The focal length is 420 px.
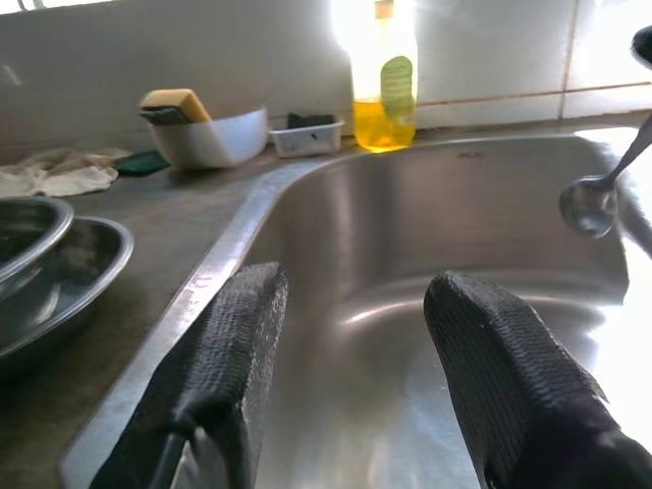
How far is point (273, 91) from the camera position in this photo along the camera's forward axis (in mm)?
504

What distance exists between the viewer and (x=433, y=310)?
0.098 m

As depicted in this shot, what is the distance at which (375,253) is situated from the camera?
0.484 m

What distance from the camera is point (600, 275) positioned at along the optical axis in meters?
0.476

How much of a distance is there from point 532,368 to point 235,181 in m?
0.375

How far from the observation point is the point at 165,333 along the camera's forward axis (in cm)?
19.2

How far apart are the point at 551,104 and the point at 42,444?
555mm

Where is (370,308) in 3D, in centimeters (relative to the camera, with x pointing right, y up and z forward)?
(4.8, -7.4, 49.0)

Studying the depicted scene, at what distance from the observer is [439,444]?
347mm

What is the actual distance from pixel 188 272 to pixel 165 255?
0.122 feet

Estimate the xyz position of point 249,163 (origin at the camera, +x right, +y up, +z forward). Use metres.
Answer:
(-0.089, 0.091, 0.461)

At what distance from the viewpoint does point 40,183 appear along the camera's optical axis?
45.8 centimetres

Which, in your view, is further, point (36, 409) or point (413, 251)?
point (413, 251)

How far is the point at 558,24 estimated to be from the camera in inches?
17.88

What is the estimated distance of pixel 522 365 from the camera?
0.061 m

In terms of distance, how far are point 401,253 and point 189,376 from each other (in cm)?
45.3

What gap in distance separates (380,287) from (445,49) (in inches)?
11.25

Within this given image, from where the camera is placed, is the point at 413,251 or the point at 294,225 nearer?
the point at 294,225

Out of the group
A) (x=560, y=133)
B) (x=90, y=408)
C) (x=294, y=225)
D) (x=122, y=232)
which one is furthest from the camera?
(x=560, y=133)

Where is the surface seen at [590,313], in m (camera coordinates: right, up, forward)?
(0.294, -0.076, 0.466)

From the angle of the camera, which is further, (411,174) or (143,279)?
(411,174)

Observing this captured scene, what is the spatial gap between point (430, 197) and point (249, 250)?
27.6 centimetres

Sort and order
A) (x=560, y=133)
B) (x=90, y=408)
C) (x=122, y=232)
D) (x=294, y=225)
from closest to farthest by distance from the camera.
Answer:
(x=90, y=408) < (x=122, y=232) < (x=294, y=225) < (x=560, y=133)
